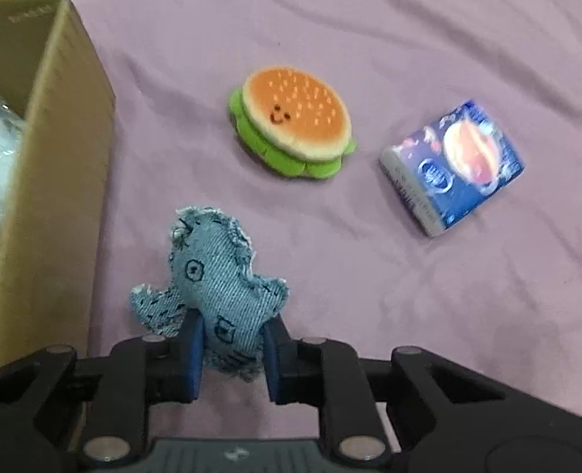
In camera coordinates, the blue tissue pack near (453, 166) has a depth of 216 millimeters.
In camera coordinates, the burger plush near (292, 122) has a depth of 195 millimeters.
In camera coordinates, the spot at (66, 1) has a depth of 122 millimeters.
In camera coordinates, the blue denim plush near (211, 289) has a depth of 135 millimeters.
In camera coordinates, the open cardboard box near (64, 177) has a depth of 138 millimeters.
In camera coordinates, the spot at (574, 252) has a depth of 239 millimeters.
